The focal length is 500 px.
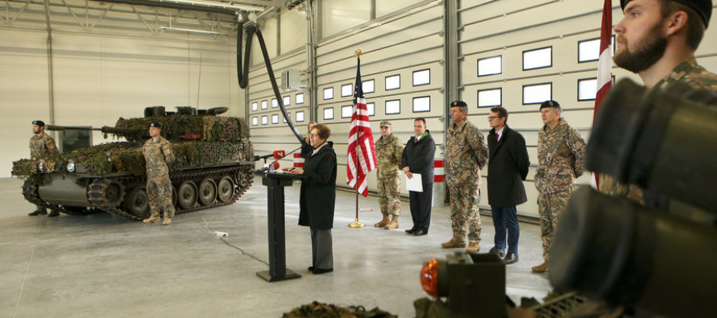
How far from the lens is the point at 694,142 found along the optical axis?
0.61 meters

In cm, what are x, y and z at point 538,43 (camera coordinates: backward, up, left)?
(-804, 185, -289)

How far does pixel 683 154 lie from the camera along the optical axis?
62 centimetres

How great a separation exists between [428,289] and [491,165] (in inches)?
181

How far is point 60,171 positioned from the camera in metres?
8.41

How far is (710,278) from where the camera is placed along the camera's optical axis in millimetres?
601

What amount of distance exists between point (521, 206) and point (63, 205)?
8254 millimetres

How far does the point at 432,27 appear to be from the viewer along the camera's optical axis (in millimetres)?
10203

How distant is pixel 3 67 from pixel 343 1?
492 inches

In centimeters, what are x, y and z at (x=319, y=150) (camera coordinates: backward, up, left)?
(-506, 9, 40)

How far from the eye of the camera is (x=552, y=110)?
4844mm

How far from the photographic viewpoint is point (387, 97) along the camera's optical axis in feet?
38.7

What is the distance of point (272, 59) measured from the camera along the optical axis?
18.5m

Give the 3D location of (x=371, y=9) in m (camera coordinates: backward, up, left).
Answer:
(-12.51, 3.75, -0.33)

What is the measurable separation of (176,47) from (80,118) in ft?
14.9

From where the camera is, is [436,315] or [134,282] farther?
[134,282]

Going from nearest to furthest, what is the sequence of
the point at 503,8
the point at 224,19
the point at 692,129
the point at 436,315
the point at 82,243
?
the point at 692,129
the point at 436,315
the point at 82,243
the point at 503,8
the point at 224,19

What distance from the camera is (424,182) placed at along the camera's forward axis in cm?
707

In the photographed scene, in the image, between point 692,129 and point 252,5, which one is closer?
point 692,129

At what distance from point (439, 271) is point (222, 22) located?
21281 mm

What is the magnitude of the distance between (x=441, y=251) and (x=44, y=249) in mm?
5104

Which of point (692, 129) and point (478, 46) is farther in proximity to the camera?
point (478, 46)

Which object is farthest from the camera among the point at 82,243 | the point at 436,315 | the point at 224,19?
the point at 224,19
